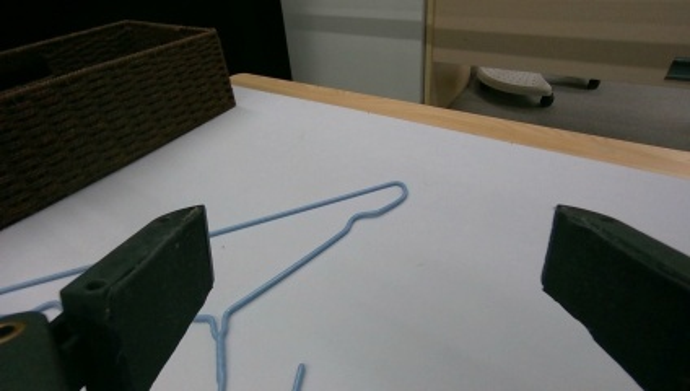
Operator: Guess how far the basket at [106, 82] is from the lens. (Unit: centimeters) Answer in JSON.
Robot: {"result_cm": 41.8}
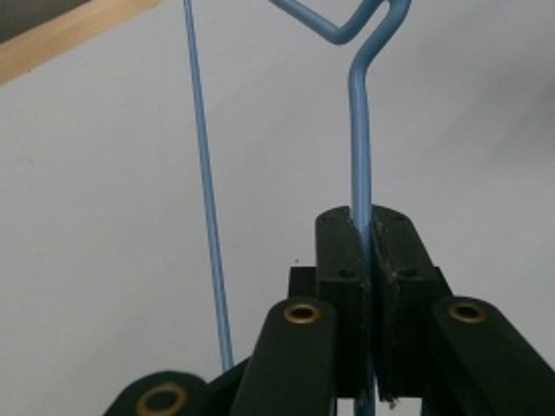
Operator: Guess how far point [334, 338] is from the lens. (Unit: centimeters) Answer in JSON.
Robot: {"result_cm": 6.7}
